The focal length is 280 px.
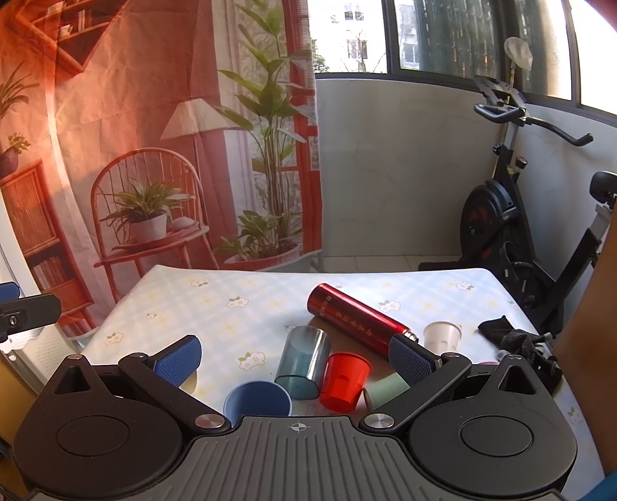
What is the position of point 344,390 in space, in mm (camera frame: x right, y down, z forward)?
(62, 155, 343)

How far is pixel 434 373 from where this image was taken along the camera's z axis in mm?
76

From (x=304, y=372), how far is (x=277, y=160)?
89.3cm

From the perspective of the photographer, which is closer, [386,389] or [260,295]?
[386,389]

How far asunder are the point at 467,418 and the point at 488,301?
0.600m

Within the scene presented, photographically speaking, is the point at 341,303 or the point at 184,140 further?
the point at 184,140

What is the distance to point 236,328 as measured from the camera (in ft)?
1.721

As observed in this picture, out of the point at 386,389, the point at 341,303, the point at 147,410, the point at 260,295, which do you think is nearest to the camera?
the point at 147,410

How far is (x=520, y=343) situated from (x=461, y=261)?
1.097m

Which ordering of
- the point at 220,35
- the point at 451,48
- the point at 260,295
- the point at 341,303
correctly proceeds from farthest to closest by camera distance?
the point at 451,48
the point at 220,35
the point at 260,295
the point at 341,303

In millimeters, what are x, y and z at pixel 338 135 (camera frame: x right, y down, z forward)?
(209, -659, 1302)

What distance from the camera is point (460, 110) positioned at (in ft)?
3.739

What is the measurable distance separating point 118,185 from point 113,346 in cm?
58.6

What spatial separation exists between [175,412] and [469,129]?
1.653 metres

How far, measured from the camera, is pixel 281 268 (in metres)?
1.286

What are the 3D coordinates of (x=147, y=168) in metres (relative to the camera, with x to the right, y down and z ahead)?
(-0.498, -0.338, 0.832)

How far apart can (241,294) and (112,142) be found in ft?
2.204

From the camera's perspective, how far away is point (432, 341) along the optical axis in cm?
39.3

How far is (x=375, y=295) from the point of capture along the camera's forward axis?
22.80 inches

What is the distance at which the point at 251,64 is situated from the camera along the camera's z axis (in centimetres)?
82.5

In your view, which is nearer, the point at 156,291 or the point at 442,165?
the point at 156,291

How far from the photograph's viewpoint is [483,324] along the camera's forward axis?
1.474 feet

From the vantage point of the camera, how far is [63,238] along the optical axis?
75.6cm
